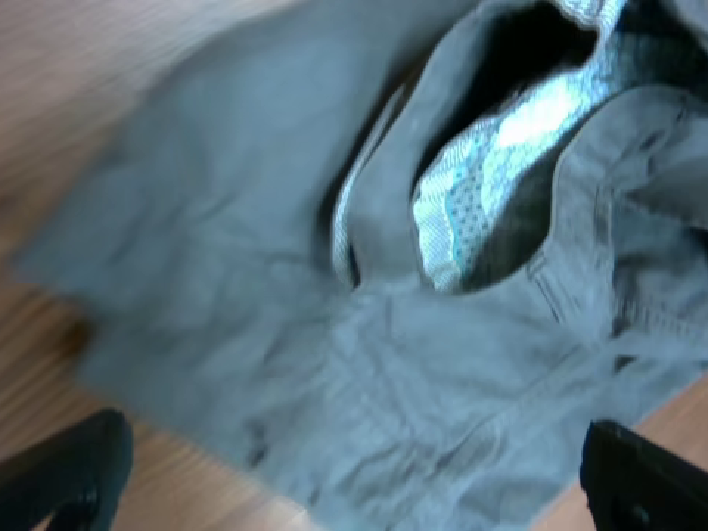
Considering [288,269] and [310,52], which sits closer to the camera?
[310,52]

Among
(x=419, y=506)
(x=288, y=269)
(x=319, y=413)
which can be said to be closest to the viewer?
(x=288, y=269)

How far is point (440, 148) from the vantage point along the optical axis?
0.218 m

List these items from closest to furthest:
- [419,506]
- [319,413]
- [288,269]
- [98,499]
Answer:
[98,499] < [288,269] < [319,413] < [419,506]

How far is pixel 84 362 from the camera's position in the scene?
0.712 feet

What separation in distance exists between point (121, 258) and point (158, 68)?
8.3cm

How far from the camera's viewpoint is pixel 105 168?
20.3 centimetres

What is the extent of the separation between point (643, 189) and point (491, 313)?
0.109 metres

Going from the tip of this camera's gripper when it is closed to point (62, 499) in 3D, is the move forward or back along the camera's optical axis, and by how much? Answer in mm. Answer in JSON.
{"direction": "back", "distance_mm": 20}

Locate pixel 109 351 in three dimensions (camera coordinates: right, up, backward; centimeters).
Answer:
(-11.1, -3.9, -21.9)

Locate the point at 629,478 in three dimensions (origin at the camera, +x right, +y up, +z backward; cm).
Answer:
(4.6, -3.6, -7.9)

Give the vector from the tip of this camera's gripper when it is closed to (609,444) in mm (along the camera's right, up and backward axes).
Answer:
(46, 2, 10)

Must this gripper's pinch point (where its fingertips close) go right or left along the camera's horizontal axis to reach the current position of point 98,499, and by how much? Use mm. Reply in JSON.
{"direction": "left", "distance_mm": 45}

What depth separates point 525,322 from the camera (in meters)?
0.292

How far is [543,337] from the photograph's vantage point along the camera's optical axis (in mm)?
298

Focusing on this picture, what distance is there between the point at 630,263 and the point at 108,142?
0.276 m

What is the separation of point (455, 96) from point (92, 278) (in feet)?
0.579

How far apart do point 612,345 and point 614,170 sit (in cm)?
9.7

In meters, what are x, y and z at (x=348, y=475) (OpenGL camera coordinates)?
(-0.003, -0.120, -0.272)

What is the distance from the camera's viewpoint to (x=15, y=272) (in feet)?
0.664

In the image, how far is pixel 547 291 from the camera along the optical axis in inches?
8.60

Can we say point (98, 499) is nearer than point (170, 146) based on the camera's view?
Yes

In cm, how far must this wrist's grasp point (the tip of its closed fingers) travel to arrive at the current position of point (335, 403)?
17.0

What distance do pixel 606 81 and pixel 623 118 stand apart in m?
0.021

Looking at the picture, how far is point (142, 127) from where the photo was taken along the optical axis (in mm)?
204

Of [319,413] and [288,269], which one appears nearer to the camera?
[288,269]

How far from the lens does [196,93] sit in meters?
0.203
